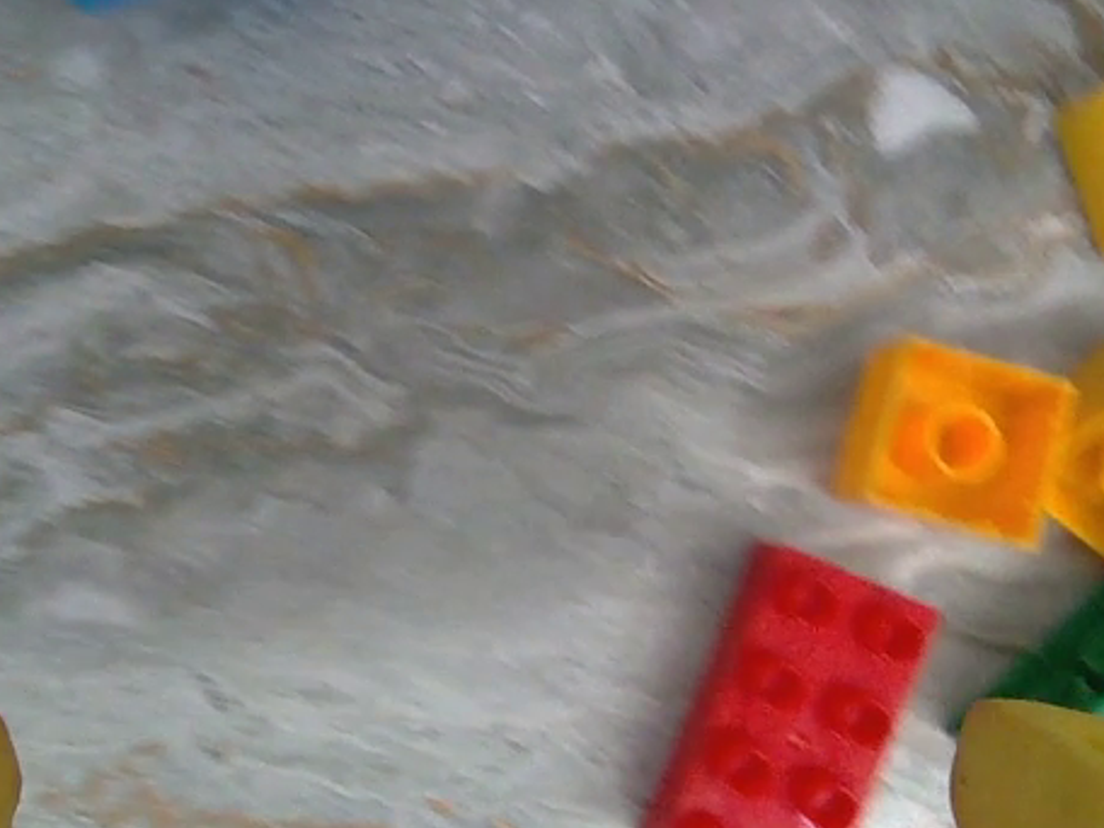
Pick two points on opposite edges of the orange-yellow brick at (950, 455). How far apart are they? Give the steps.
Actual size: about 3.1 cm
Edge pixels: (933, 519), (979, 356)
Size in the image = sqrt((979 - 933)^2 + (519 - 356)^2) = 169 px
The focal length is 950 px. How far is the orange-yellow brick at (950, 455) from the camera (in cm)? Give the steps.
Distance from the camera = focal length * actual size / size in the image = 950 * 3.1 / 169 = 17.4 cm
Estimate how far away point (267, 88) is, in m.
0.20
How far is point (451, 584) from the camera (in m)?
0.19
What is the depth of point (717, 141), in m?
0.20
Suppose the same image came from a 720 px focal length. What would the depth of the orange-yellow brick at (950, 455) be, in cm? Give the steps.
Distance from the camera = focal length * actual size / size in the image = 720 * 3.1 / 169 = 13.2 cm
